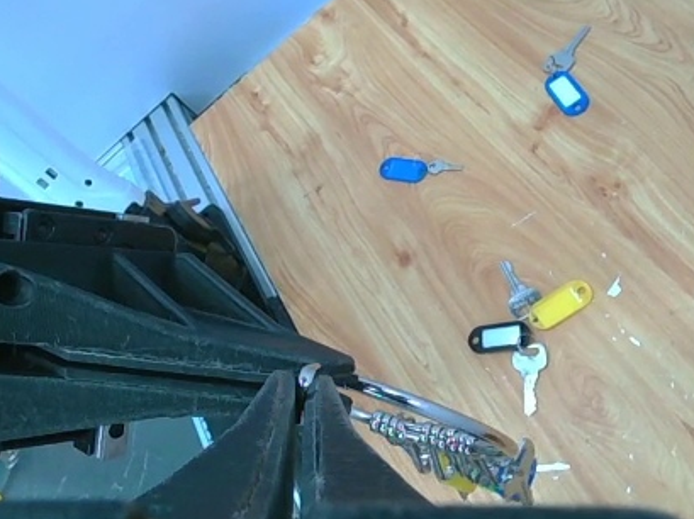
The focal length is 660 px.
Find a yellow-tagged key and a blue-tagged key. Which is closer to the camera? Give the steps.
Yellow-tagged key: at (567, 299), depth ≈ 48.4 cm
Blue-tagged key: at (397, 168), depth ≈ 60.8 cm
Depths: 48.4 < 60.8
Closer to the camera: yellow-tagged key
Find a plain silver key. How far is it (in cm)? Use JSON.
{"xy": [530, 360], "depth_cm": 48.5}
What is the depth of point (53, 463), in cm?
69.2
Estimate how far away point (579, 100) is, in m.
0.541
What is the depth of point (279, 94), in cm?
73.5
